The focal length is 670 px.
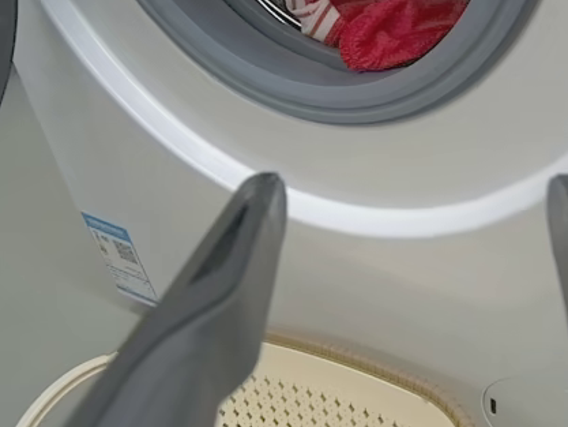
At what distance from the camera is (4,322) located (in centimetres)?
79.3

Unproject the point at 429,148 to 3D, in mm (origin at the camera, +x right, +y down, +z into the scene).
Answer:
(87, -39, 397)

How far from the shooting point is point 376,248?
45.6cm

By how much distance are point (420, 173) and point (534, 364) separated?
15.1 cm

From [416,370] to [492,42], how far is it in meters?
0.283

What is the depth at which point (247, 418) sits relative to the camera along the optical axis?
0.576m

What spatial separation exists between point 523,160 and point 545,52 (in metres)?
0.068

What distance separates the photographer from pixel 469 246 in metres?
0.404

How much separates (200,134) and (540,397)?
1.007ft

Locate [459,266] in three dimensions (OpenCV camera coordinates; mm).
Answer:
(110, 34, 419)

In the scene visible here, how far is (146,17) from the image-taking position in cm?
47.2

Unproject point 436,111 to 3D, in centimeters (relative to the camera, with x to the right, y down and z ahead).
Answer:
(8.8, -5.9, 37.9)

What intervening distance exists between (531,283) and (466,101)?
0.389 ft

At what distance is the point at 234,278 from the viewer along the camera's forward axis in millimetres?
85

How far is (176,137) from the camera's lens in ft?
1.697

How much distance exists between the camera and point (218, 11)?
0.467 m

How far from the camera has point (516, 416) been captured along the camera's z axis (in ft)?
1.595

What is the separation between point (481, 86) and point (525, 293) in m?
0.134
